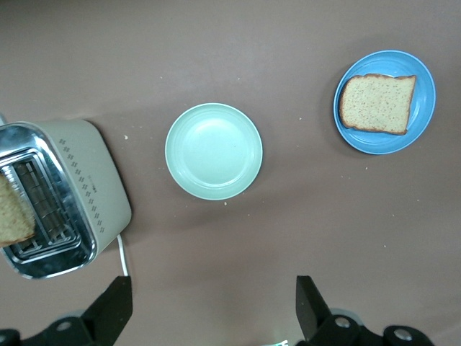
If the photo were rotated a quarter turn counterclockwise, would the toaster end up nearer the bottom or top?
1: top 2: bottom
2
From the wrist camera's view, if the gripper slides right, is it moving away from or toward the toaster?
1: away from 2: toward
1
